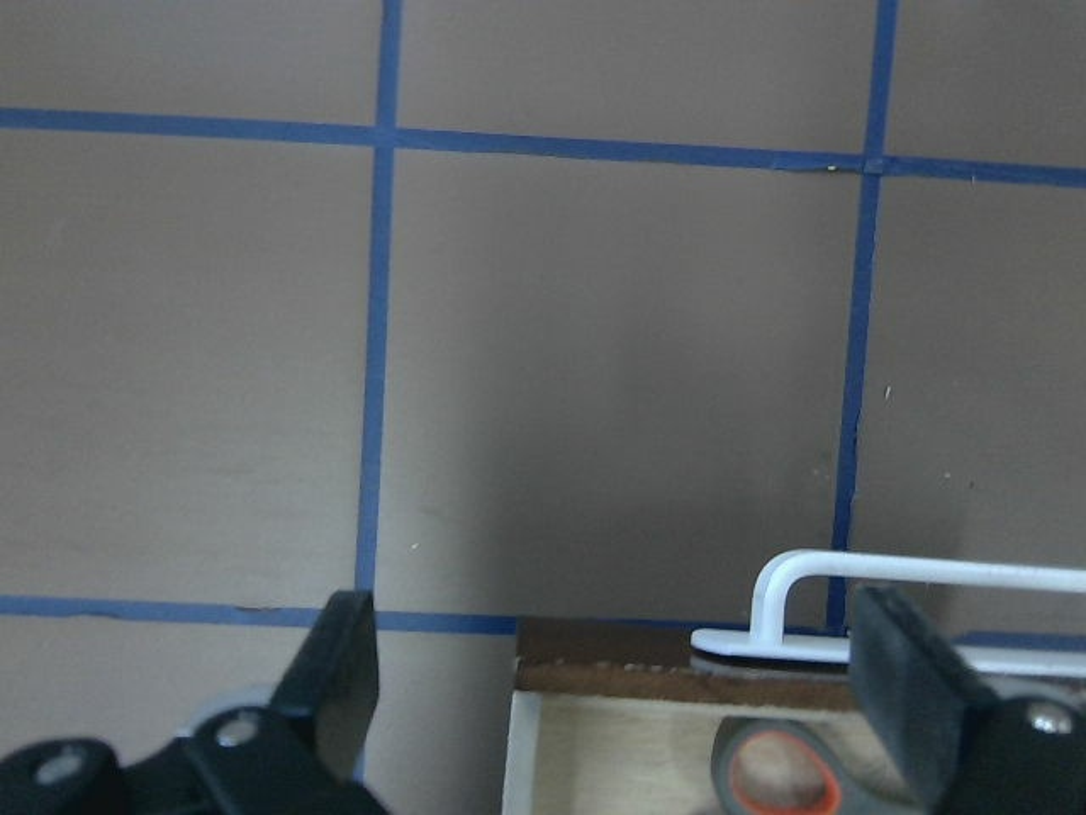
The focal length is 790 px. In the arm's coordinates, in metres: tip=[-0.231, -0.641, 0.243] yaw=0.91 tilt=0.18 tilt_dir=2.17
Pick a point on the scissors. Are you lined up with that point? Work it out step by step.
Scissors: at (749, 746)
Where the gripper would land: (565, 465)
Offset right in the image ≈ 0.062 m
Offset up in the image ≈ -0.095 m
Image right, in the arm's axes = (cos(yaw), sin(yaw)) = (cos(0.91), sin(0.91)) = (0.614, 0.790)
Image up, in the arm's axes = (-sin(yaw), cos(yaw)) = (-0.790, 0.614)
Move = offset right · image right + offset up · image up = 0.062 · (0.614, 0.790) + (-0.095) · (-0.790, 0.614) = (0.113, -0.009) m
Target = tip + move = (-0.231, -0.641) + (0.113, -0.009) = (-0.118, -0.650) m
Distance to move = √(0.113² + (-0.009)²) = 0.113 m
Lined up (within 0.02 m)? 0.113 ≥ 0.02, so no
